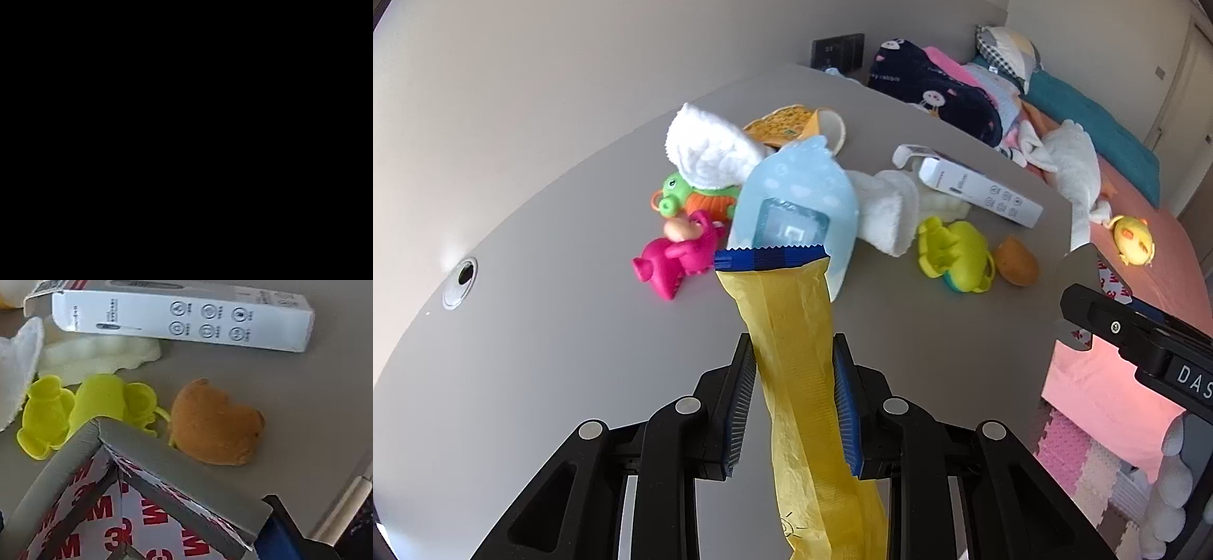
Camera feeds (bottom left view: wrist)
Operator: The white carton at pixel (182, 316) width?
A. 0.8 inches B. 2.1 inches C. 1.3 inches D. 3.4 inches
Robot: C.
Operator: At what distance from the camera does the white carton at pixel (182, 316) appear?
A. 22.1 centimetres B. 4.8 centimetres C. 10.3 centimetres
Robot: A.
